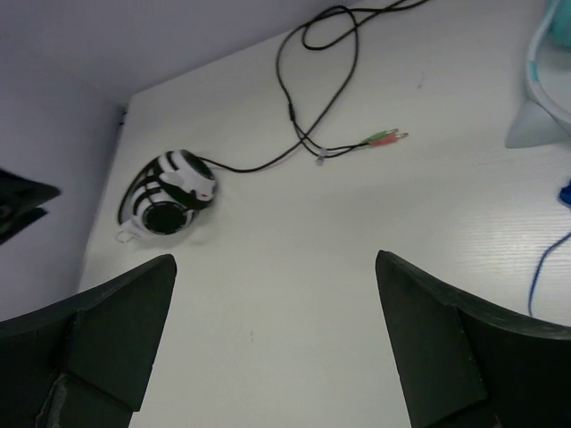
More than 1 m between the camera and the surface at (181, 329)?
Nope.

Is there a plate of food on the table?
No, there isn't.

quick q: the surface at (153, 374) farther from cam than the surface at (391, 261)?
Yep.

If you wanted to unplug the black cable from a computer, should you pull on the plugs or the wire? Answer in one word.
Plugs

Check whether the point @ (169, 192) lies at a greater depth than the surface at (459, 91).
Yep.

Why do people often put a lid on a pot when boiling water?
To heat it faster

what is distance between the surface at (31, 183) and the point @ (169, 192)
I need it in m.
Somewhere around 0.188 m.

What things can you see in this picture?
A white table with a rounded black-and-white item, a black cable with green and reddish plugs, a blue cord, part of a curved white and teal item, and dark gripper fingers.

